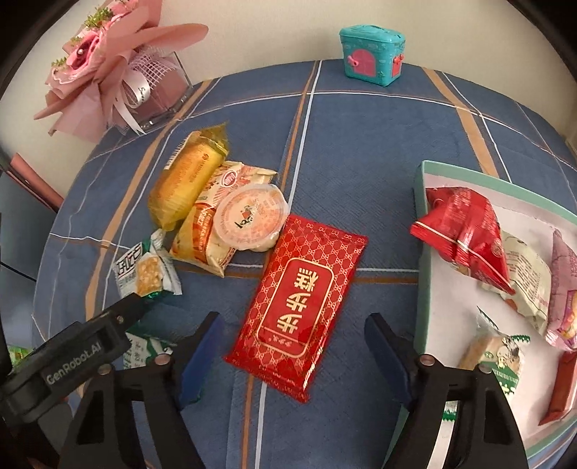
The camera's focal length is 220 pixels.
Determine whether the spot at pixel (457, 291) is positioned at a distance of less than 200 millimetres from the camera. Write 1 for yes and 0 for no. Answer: 1
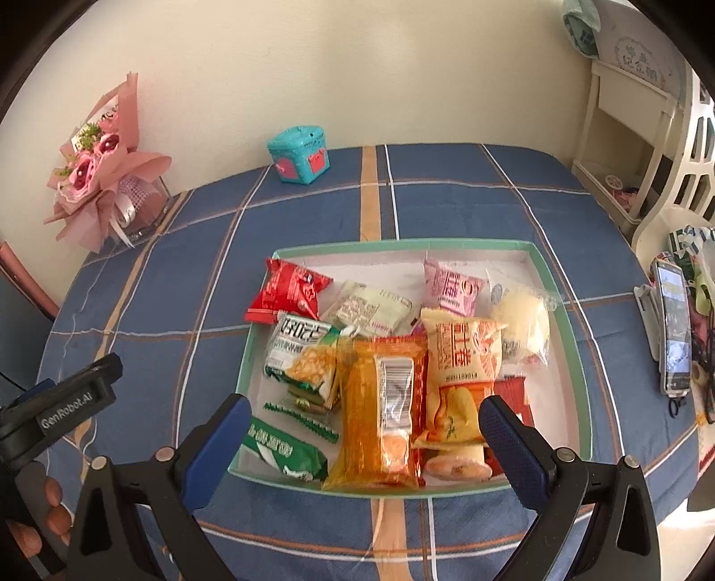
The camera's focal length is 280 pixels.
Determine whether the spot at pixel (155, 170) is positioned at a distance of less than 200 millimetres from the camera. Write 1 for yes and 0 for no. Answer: 0
